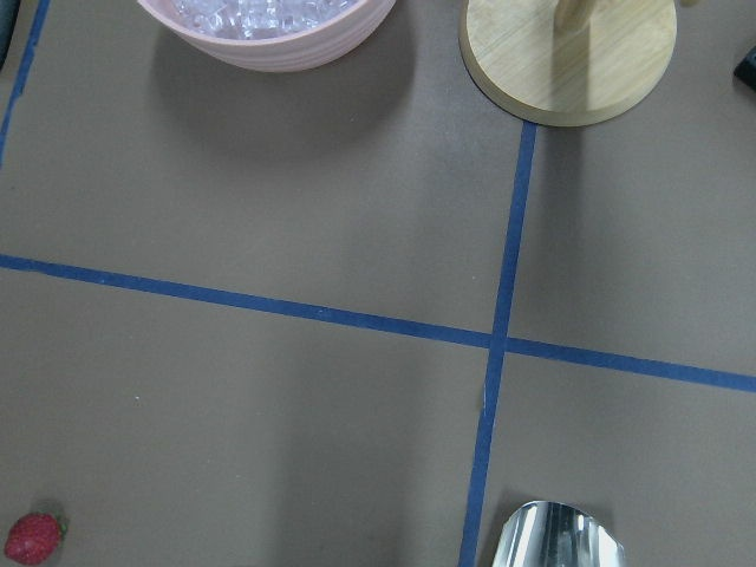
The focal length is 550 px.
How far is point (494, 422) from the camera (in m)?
0.362
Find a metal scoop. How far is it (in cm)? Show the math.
Position in the image: (547, 534)
Edge pixels: (502, 533), (608, 533)
Size in pixels = 608 - 502 = 106 px
Physical size: about 6.4 cm
Distance from the camera = focal length * physical size / size in pixels = 550 * 6.4 / 106 = 33.2 cm
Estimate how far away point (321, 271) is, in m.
0.389
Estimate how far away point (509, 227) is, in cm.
38.2
